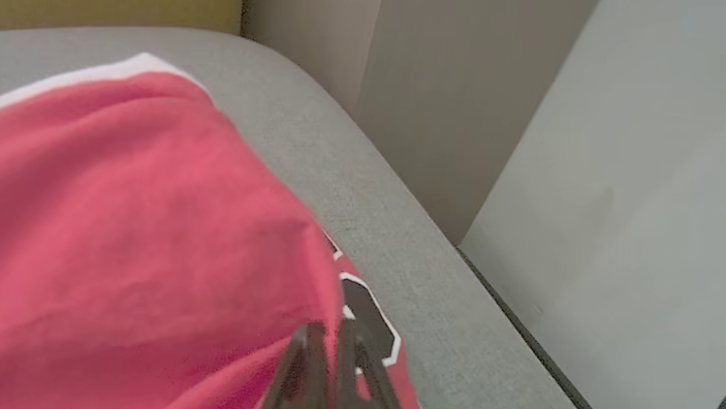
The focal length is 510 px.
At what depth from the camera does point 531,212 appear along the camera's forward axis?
601 mm

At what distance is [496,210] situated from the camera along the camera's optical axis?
25.22 inches

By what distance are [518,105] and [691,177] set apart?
0.171 meters

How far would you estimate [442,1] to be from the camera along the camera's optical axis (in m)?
0.415

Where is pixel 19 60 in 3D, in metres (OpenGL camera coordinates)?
(-0.212, 0.089, -0.314)

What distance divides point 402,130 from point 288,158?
0.630 ft

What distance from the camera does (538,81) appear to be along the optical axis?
0.542 m

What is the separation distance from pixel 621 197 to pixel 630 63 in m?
0.121

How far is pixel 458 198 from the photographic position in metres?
0.607

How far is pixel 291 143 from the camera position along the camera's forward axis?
32.7 cm

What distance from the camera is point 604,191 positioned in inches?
20.84

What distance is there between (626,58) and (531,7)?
0.364 ft

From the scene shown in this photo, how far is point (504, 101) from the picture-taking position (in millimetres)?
535

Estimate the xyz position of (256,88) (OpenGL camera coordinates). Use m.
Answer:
(-0.075, 0.080, -0.372)

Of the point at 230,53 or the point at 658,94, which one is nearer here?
the point at 230,53

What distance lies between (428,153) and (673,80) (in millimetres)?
214

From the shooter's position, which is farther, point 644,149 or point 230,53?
point 644,149

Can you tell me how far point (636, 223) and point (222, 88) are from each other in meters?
0.397

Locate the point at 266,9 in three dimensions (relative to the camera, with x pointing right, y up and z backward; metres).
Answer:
(-0.093, 0.184, -0.519)

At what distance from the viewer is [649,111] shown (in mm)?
494
